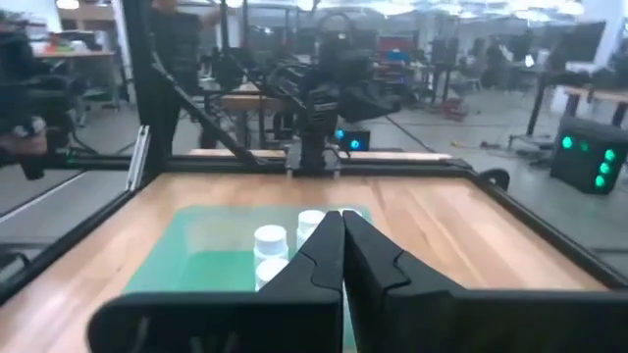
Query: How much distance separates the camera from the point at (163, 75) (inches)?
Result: Maybe 25.1 inches.
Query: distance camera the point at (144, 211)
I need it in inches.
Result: It's roughly 21.9 inches from the lens.
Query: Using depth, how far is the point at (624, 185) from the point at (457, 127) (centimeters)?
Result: The distance is about 221.2 centimeters.
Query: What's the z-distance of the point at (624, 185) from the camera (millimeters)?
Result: It's 3105 millimeters away.
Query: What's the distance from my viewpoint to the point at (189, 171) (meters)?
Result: The camera is 0.737 meters from the point at (189, 171).
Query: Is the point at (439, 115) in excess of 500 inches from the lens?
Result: Nope
